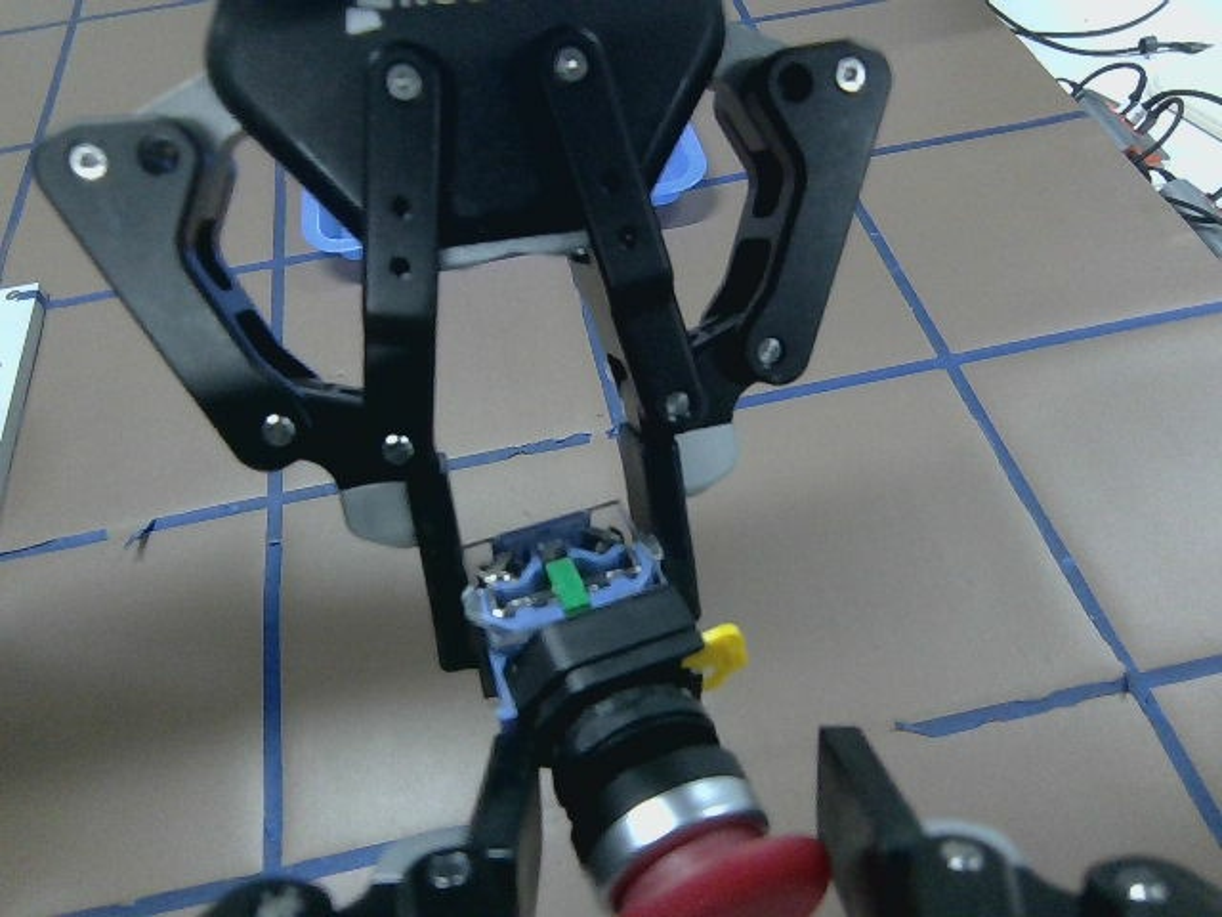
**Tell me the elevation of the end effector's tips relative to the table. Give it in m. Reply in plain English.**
The drop is 0.314 metres.

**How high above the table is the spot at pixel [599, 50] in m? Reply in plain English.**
Its height is 0.390 metres.

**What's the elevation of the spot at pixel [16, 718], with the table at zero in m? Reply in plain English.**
It's 0.000 metres up.

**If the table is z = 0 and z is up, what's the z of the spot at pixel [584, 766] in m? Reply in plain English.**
It's 0.327 metres up.

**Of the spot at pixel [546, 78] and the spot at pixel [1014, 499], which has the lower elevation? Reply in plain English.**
The spot at pixel [1014, 499] is lower.

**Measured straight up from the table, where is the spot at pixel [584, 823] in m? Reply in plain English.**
Its height is 0.322 metres.

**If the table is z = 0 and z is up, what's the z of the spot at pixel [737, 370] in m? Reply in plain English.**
Its height is 0.336 metres.

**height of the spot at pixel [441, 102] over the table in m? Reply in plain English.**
It's 0.386 metres up.

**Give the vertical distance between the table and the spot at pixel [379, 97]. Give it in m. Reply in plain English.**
Its height is 0.389 metres.

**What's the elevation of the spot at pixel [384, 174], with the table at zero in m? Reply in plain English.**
It's 0.379 metres up.

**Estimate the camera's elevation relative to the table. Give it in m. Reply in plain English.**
The camera is at 0.479 metres.

